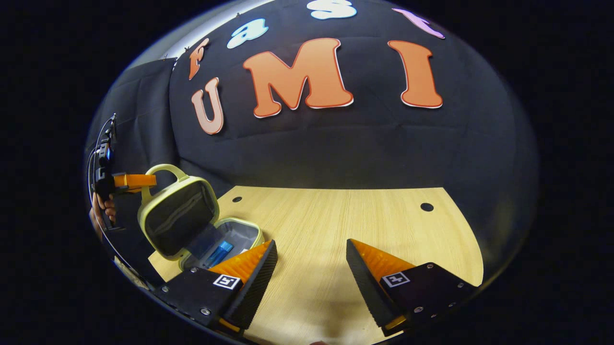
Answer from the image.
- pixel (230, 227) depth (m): 0.452
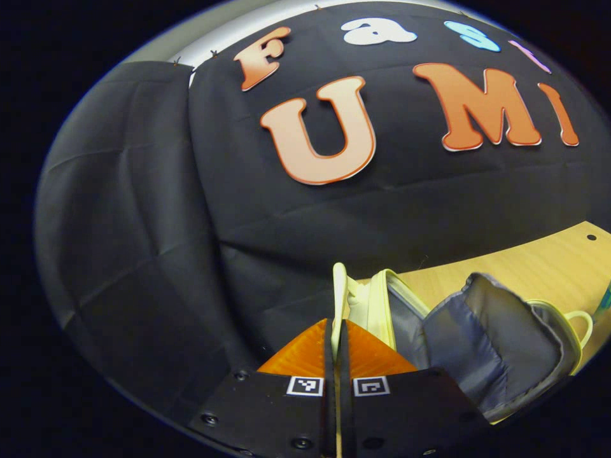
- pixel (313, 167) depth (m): 0.529
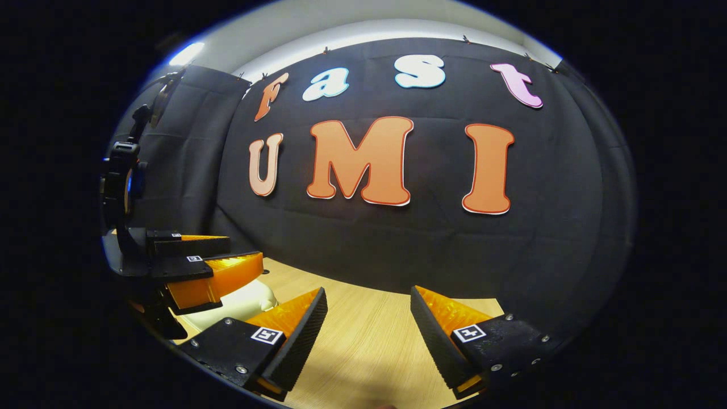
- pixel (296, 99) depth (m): 0.634
